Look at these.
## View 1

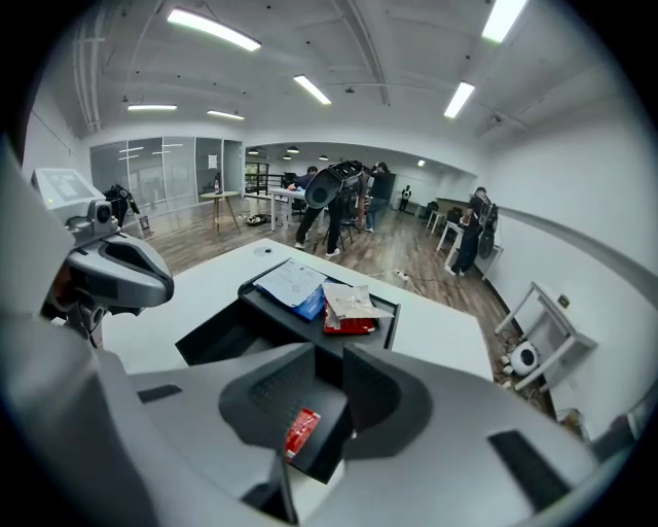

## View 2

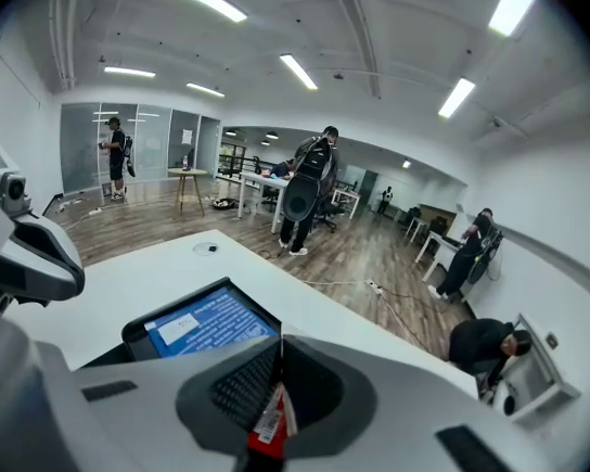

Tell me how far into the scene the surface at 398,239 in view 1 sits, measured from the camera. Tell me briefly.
Maybe 3378 mm.
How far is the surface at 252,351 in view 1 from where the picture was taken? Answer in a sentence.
The surface at 252,351 in view 1 sits about 211 mm away.
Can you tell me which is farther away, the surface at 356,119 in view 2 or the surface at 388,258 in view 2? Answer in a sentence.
The more distant is the surface at 356,119 in view 2.
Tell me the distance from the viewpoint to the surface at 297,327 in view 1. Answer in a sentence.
I'd say 197 mm.
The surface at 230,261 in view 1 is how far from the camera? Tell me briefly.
Around 426 mm.
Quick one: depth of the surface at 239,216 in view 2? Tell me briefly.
2726 mm from the camera.
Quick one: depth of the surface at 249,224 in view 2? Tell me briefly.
About 2561 mm.
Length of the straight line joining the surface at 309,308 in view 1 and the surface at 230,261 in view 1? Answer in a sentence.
They're about 353 mm apart.
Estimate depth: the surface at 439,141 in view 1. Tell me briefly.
2632 mm or so.
